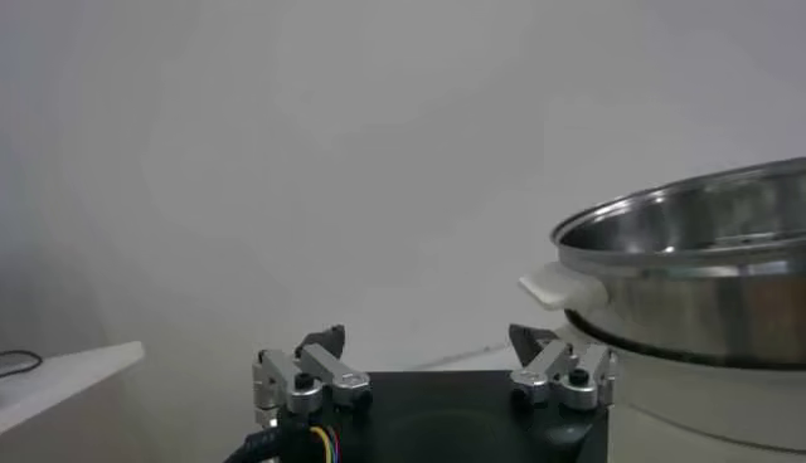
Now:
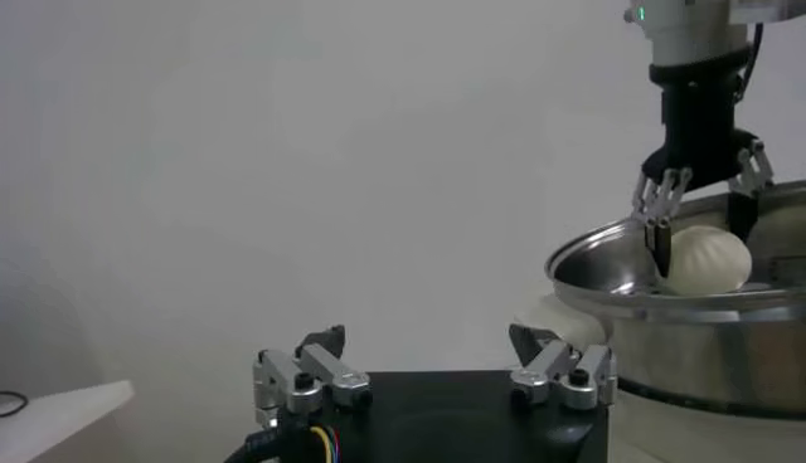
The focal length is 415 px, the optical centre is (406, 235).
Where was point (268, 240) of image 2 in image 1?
[277, 214]
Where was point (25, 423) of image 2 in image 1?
[41, 379]
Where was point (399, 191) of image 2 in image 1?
[407, 168]
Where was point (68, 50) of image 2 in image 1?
[83, 20]
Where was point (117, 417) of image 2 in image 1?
[126, 384]
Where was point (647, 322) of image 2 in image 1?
[650, 281]
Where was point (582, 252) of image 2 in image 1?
[587, 226]
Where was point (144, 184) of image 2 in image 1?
[155, 155]
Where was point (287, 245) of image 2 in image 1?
[295, 220]
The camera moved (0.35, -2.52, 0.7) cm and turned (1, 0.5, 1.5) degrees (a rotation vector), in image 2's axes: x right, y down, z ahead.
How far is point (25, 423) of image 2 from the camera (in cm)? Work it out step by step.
In image 1: (41, 379)
Lens distortion: small
Corrected for the turn = (41, 379) rotated by (-1, -0.5, -1.5) degrees = (36, 398)
Disparity in y = 398 - 423 = -25 px
Pixels from centre = 398 - 235 = 163 px
Depth = (focal length * move down - pixels from centre * move ahead) / disparity = (415 * (-2.52) - 163 * 0.7) / (-25) = (-1045.8 - 114.1) / (-25) = -1159.9 / (-25) = 46.4 cm
